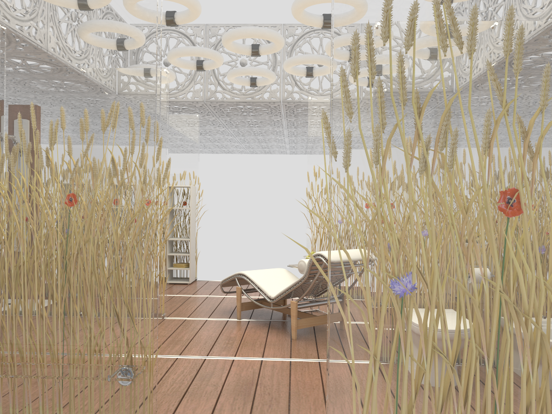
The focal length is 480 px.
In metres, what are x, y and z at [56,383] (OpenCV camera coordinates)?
(-1.13, 0.91, 2.47)

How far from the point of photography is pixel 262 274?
5.00 m

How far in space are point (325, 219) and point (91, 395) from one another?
410 cm

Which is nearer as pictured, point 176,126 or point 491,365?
point 491,365

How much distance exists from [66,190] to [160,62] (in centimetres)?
83

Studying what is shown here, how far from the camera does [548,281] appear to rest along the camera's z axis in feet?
3.75

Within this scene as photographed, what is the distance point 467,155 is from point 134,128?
178 cm

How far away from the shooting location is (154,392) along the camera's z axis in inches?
99.2

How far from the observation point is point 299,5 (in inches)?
171

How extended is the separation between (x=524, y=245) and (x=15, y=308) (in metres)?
2.39

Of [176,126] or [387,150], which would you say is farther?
[176,126]

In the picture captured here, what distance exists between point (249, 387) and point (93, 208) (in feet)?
5.11

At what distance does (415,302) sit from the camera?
116 centimetres

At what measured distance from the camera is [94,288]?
8.06 ft

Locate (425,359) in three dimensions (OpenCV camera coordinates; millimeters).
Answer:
(361, 368, 1155)

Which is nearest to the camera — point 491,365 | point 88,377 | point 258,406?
point 491,365

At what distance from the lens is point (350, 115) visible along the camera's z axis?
116 cm

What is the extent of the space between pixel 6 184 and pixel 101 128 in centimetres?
58

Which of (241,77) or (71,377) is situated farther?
(241,77)

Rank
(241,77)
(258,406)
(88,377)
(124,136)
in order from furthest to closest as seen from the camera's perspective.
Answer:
(241,77)
(258,406)
(124,136)
(88,377)

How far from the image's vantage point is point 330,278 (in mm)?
1165

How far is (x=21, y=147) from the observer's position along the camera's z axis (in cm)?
247

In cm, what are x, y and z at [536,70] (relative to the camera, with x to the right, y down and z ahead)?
(62, -33, 114)
